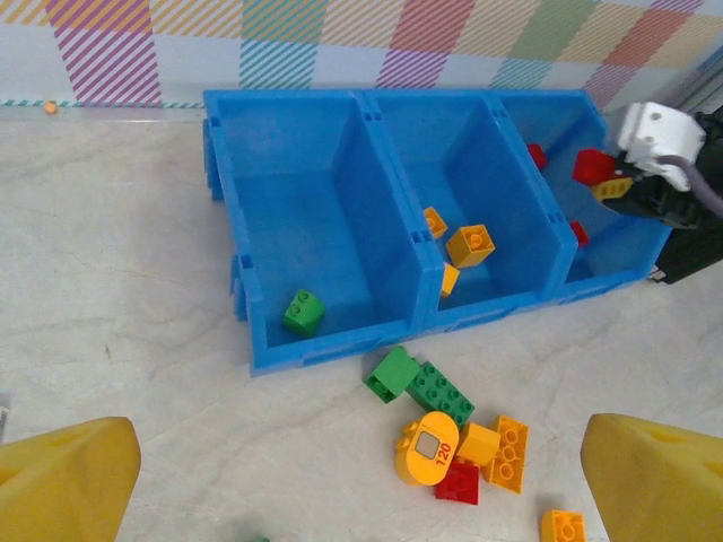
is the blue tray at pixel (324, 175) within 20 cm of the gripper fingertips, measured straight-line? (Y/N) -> N
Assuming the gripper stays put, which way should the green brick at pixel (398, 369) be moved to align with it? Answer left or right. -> left
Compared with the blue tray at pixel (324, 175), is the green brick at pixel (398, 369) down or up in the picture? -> down
